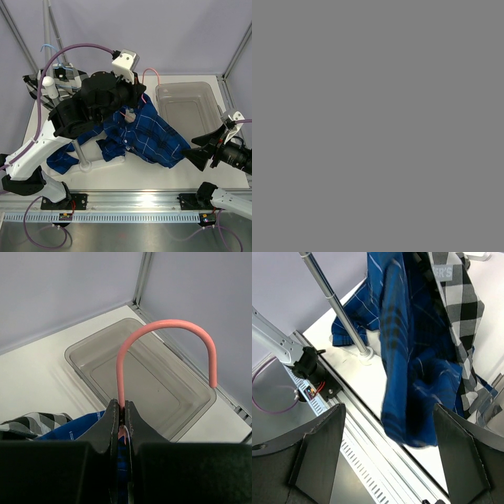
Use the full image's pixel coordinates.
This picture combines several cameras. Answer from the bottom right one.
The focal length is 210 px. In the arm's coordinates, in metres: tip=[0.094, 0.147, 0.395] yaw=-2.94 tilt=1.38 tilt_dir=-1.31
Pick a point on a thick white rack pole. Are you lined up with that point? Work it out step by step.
Thick white rack pole: at (333, 304)
Going straight down, the gripper lands at: (443, 465)
Offset right in the picture ≈ -0.188 m
Offset up in the picture ≈ 0.334 m
Picture right, in the arm's axes = (cos(yaw), sin(yaw)) = (cos(-2.94), sin(-2.94)) = (-0.980, -0.200)
Picture up, in the arm's axes = (-sin(yaw), cos(yaw)) = (0.200, -0.980)
Move = offset right × picture right + offset up × picture up = -0.188 × (-0.980, -0.200) + 0.334 × (0.200, -0.980) = (0.251, -0.290) m
Goal = tip + move = (0.094, 0.147) + (0.251, -0.290) = (0.345, -0.143) m
Distance to move = √(0.251² + (-0.290)²) = 0.384 m
Lined up (within 0.02 m)? 0.384 ≥ 0.02, so no
